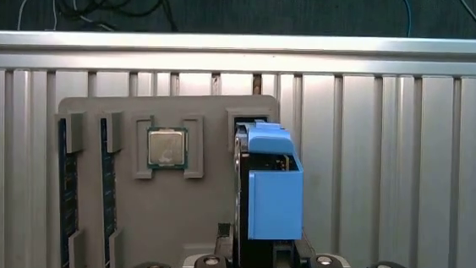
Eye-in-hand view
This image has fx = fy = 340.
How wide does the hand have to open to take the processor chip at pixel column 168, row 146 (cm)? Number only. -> 3.6
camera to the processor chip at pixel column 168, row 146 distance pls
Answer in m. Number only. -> 0.305
